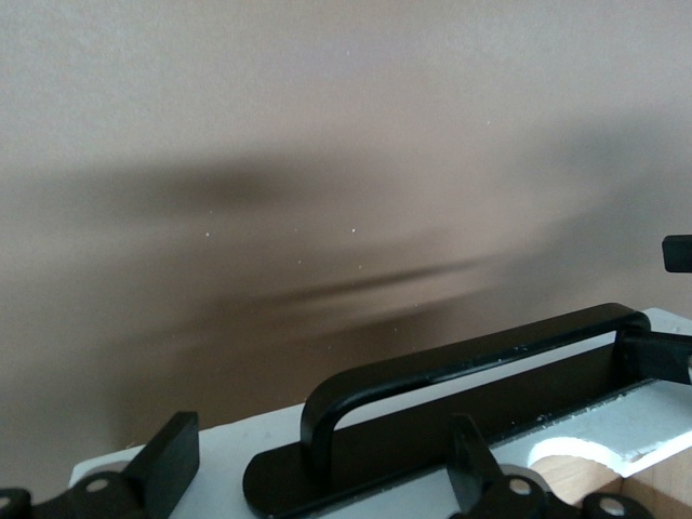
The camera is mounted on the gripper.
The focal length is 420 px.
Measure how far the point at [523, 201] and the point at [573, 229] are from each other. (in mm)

roughly 73 mm

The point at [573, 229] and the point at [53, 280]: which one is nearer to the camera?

the point at [53, 280]

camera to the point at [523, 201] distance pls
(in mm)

roughly 346 mm

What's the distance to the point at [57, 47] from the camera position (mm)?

roughly 195 mm

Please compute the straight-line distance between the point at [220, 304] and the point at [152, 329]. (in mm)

roughly 42 mm

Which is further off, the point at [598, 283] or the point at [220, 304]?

the point at [598, 283]

